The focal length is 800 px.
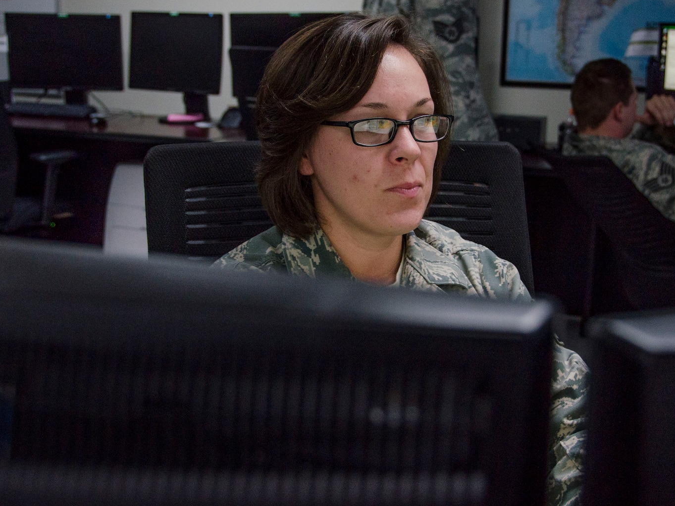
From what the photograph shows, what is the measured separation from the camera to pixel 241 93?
10.6 feet

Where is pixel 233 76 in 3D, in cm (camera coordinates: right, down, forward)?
(-42, -72, 327)

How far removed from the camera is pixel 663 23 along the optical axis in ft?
10.4

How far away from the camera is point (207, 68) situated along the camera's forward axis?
3.77 m

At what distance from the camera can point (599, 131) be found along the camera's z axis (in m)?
2.69

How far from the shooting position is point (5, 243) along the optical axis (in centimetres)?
29

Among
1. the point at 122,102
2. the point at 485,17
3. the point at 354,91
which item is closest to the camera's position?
the point at 354,91

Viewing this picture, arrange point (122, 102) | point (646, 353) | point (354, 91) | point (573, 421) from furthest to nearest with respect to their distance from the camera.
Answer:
point (122, 102)
point (354, 91)
point (573, 421)
point (646, 353)

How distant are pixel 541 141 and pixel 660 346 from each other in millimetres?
3650

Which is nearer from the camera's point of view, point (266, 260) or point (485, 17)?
point (266, 260)

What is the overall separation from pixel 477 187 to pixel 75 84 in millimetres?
3072

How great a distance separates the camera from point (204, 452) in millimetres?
264

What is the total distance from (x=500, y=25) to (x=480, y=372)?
410cm

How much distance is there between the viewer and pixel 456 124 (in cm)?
269

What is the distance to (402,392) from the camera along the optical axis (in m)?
0.25

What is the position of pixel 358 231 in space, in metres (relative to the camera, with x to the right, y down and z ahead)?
(0.03, -0.03, 1.18)

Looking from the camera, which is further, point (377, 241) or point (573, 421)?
point (377, 241)

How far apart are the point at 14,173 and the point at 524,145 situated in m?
2.09

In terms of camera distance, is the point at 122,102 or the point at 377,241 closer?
the point at 377,241

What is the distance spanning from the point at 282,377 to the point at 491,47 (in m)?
4.13

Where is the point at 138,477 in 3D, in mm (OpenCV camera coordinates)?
(-66, 74, 267)

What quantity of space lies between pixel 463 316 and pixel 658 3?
4.06 metres

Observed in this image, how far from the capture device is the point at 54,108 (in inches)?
151
